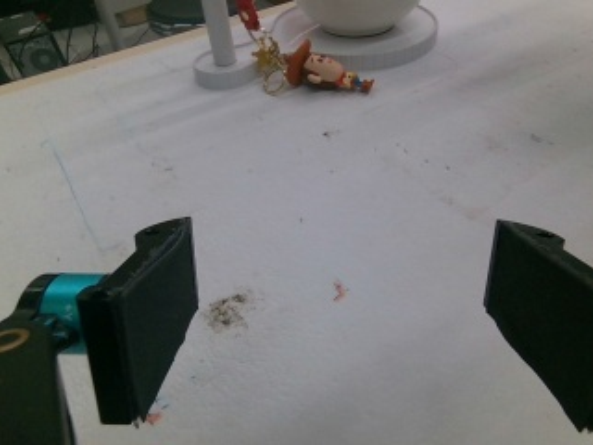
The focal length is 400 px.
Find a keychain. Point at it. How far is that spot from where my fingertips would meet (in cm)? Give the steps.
Where the fingertips would meet: pixel (336, 249), depth ≈ 11.4 cm
Keychain: pixel (306, 67), depth ≈ 34.3 cm
Forward = object depth − fingertip depth = 34.3 − 11.4 = 22.9 cm
Right of the fingertips ≈ -0.6 cm
Down from the fingertips ≈ -14.0 cm
Straight-line distance = √(forward² + right² + down²) = √(22.9² + (-0.6)² + (-14.0)²) = 26.8 cm
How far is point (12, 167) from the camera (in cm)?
29.6
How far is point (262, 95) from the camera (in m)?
0.358
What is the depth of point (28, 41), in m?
1.414
